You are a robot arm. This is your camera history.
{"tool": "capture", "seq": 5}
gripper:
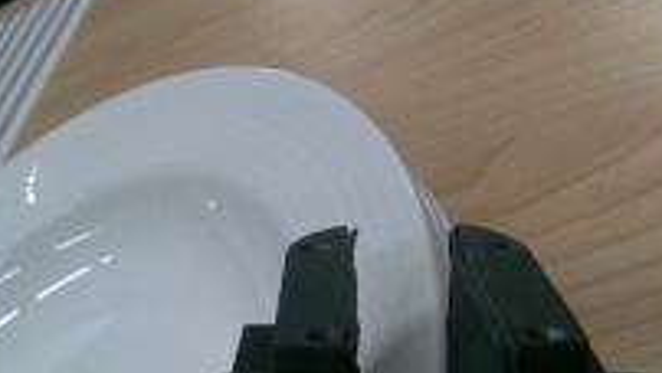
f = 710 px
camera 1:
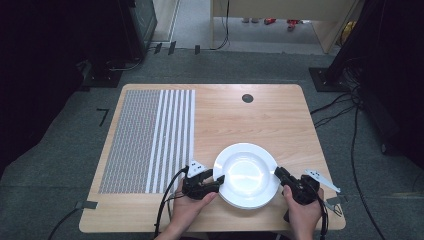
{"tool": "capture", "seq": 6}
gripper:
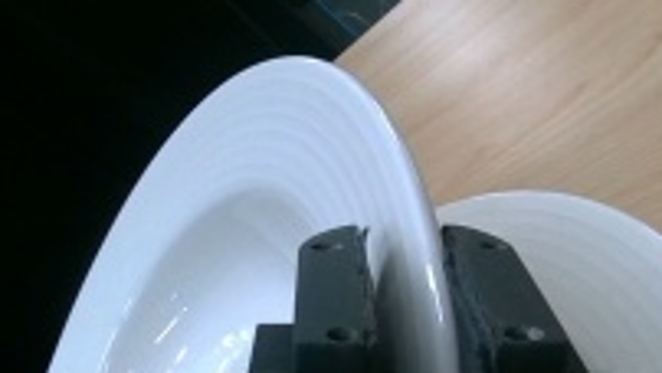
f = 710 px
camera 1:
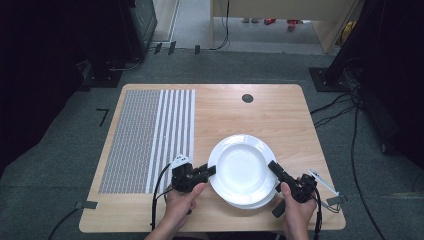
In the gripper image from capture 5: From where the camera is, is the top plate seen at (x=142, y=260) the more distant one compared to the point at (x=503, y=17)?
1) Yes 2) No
2) No
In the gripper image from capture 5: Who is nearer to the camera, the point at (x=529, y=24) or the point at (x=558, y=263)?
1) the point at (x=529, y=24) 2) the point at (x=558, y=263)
2) the point at (x=558, y=263)
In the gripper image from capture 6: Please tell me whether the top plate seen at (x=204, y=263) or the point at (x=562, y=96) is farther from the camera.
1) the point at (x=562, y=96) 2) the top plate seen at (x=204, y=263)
1) the point at (x=562, y=96)
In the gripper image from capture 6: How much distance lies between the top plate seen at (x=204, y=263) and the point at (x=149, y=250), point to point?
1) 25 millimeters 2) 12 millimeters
1) 25 millimeters
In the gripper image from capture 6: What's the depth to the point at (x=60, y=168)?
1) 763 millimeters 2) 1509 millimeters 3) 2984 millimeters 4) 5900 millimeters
2) 1509 millimeters
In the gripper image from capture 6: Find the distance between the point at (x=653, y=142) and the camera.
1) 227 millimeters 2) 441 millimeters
1) 227 millimeters
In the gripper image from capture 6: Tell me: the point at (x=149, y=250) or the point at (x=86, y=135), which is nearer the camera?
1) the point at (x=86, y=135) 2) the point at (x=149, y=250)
2) the point at (x=149, y=250)
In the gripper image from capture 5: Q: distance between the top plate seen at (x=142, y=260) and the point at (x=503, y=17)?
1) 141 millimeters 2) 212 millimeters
1) 141 millimeters
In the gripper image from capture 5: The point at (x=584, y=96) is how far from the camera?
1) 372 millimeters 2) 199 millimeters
2) 199 millimeters
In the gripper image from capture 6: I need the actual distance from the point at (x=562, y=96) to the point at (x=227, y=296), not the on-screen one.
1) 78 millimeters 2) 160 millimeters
2) 160 millimeters
